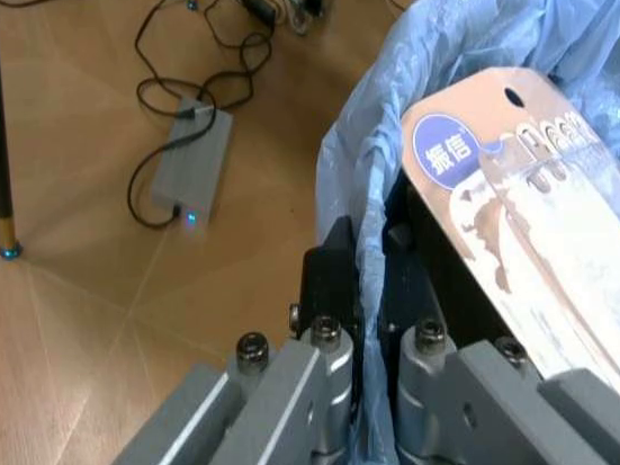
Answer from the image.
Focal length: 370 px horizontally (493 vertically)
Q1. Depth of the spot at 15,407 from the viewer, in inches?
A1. 24.1 inches, roughly.

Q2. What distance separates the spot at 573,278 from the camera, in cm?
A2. It's 10.2 centimeters away.

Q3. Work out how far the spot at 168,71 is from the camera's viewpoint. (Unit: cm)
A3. The camera is 101.6 centimeters from the spot at 168,71.

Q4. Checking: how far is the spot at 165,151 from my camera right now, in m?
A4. Around 0.869 meters.

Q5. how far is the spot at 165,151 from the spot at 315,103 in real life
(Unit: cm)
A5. Estimated: 49.8 centimeters.

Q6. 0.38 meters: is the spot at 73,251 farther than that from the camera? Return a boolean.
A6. true

